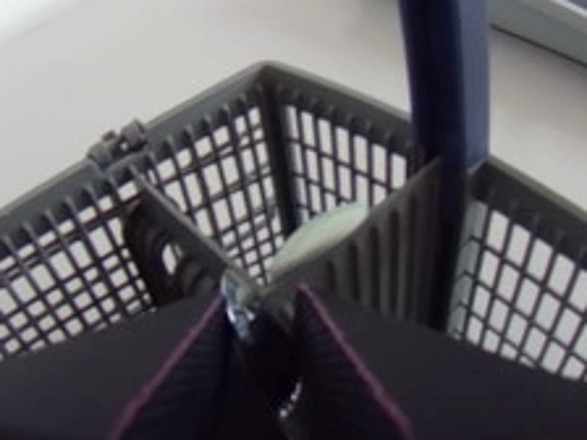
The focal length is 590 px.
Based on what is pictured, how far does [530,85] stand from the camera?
36.0 centimetres

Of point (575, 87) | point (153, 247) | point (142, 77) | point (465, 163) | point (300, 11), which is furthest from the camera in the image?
point (300, 11)

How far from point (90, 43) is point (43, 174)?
177mm

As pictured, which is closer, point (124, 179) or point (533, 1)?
point (124, 179)

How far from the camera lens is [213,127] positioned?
0.192m

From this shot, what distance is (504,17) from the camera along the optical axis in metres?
0.395

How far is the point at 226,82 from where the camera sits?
7.42 inches

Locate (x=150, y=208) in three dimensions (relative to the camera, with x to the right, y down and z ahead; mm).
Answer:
(-43, -3, 176)

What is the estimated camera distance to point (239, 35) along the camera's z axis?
45.4 cm

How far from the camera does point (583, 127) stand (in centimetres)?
32.6

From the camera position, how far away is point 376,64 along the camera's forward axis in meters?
0.398

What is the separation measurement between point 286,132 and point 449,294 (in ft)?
0.257

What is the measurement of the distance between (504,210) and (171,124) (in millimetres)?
103

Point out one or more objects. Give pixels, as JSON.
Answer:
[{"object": "metal utensil", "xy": [250, 307]}]

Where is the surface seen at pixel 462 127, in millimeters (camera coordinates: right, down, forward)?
(39, -21, 133)

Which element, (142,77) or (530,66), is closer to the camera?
(530,66)

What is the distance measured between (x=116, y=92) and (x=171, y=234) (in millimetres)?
278

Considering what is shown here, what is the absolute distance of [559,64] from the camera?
373 mm
